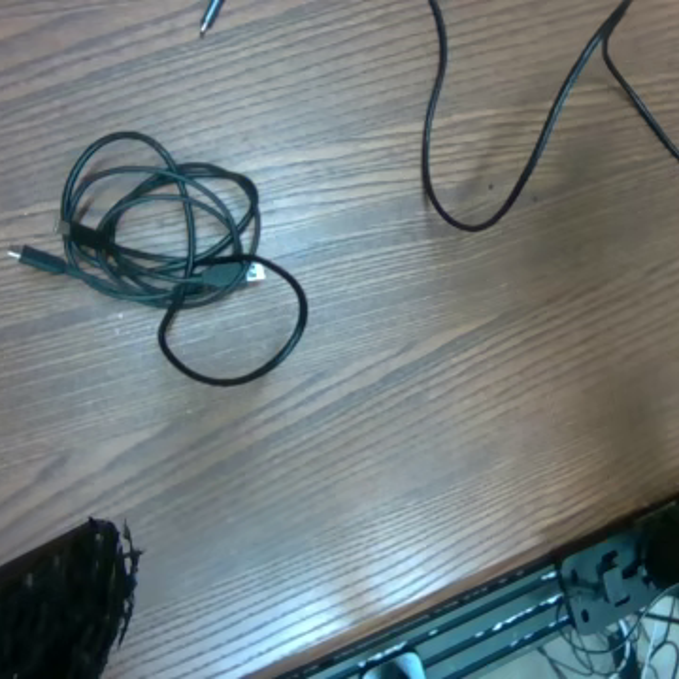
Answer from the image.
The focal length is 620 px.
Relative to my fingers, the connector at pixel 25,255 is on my left.
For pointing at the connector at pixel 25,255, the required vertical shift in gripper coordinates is down.
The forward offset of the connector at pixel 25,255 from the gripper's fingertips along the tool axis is 30.5 centimetres.
